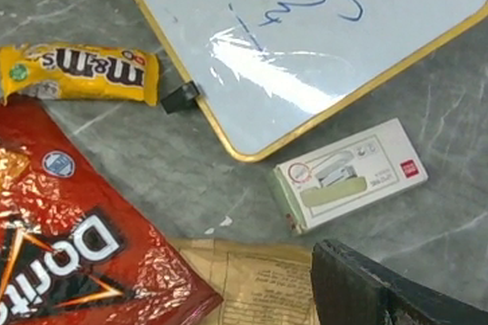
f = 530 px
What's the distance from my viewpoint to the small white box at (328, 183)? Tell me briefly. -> I'd say 15.6 inches.
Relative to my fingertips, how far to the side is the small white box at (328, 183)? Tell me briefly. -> Best guess: 4.6 inches right.
